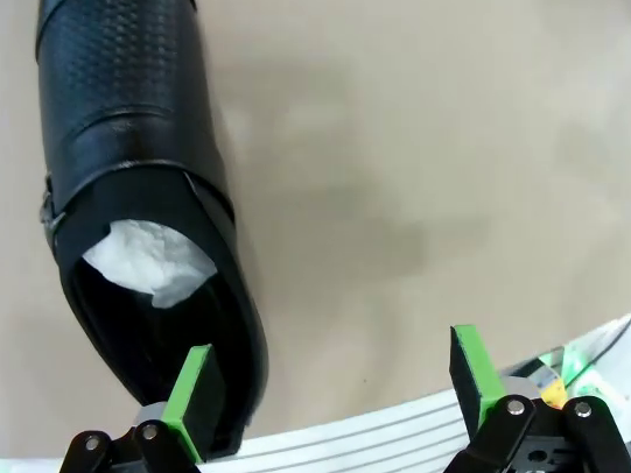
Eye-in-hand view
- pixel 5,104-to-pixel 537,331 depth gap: 10.9 cm
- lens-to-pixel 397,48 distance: 21.7 cm
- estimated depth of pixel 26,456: 24.8 cm
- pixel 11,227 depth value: 20.5 cm
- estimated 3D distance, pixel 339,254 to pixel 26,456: 29.6 cm
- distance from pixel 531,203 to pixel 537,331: 10.6 cm
